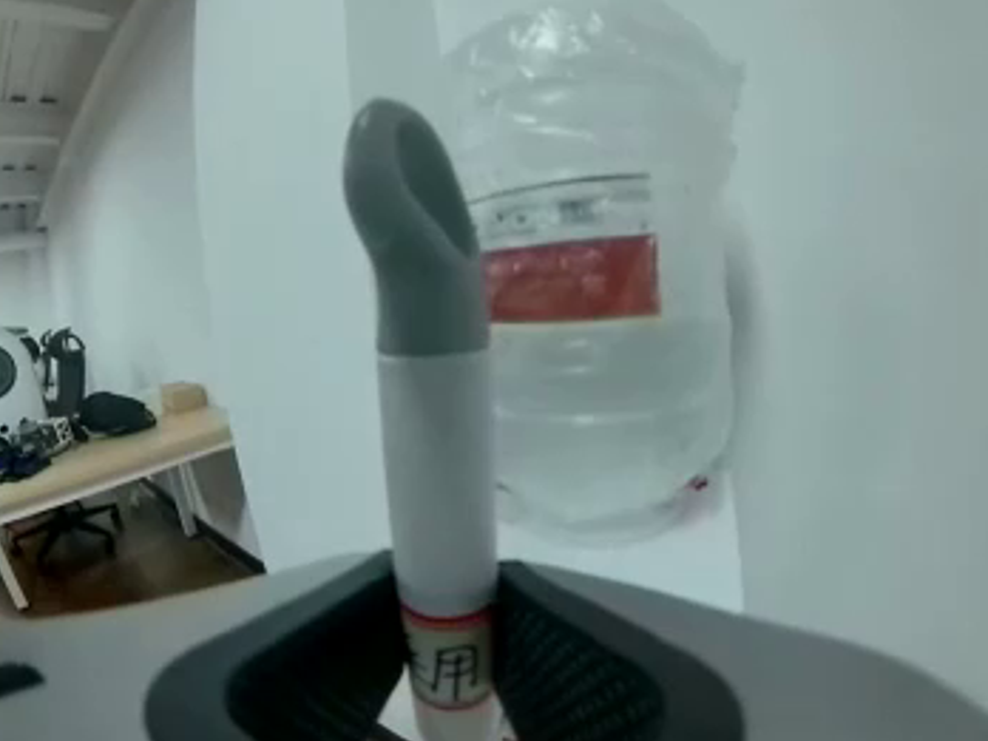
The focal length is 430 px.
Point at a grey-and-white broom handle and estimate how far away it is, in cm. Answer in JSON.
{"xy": [435, 438], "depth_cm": 7.7}
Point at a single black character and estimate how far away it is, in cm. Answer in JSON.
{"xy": [447, 674], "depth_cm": 8.8}
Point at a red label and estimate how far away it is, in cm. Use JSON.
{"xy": [569, 279], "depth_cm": 29.5}
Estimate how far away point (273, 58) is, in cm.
65.8
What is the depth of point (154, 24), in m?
1.625
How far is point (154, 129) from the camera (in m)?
1.666
